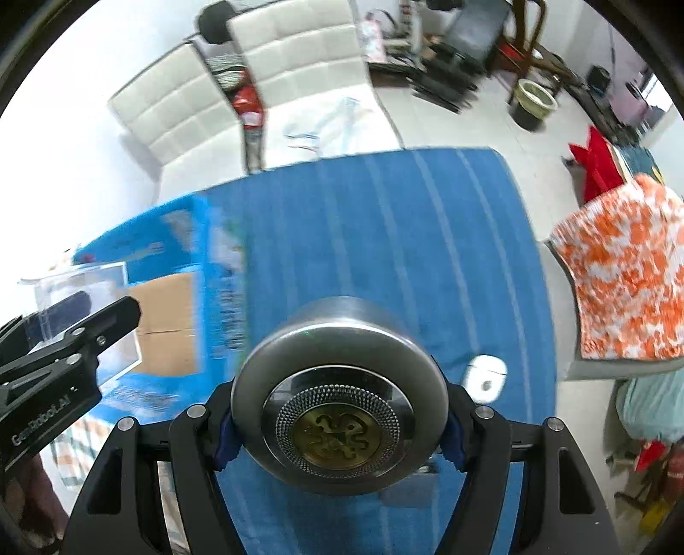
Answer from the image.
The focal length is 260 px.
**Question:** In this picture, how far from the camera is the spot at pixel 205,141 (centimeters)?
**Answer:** 82 centimeters

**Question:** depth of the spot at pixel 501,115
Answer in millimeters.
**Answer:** 1118 millimeters

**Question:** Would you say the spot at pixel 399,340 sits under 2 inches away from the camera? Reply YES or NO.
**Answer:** NO

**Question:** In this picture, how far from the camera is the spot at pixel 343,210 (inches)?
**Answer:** 13 inches

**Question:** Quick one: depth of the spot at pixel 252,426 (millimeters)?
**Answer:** 76 millimeters

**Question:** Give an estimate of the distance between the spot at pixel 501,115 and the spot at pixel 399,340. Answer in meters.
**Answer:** 1.79 meters

